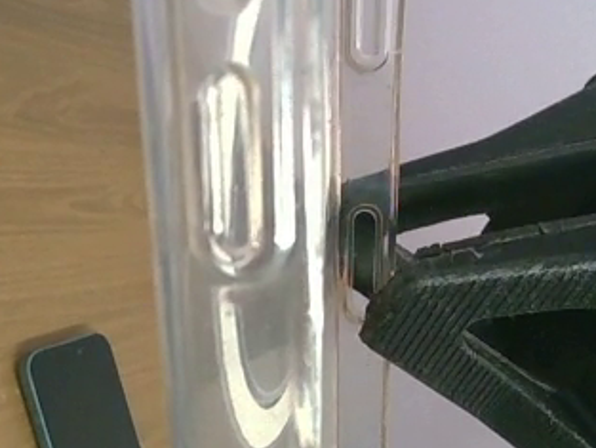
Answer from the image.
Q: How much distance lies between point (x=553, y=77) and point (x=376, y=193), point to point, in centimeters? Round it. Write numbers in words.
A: Sixty-two centimetres
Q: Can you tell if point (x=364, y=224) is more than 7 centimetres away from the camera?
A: Yes
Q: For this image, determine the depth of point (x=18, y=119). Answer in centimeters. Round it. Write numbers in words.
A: Forty-four centimetres
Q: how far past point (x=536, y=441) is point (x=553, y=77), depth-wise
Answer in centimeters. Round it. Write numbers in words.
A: Fifty-six centimetres
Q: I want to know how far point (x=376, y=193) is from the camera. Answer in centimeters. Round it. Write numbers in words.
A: Twelve centimetres
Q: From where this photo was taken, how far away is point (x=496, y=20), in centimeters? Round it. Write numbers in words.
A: Seventy-one centimetres
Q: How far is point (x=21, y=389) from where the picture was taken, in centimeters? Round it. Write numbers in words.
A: Thirty-seven centimetres
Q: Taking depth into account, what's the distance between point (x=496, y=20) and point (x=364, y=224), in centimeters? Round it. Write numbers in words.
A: Sixty-three centimetres
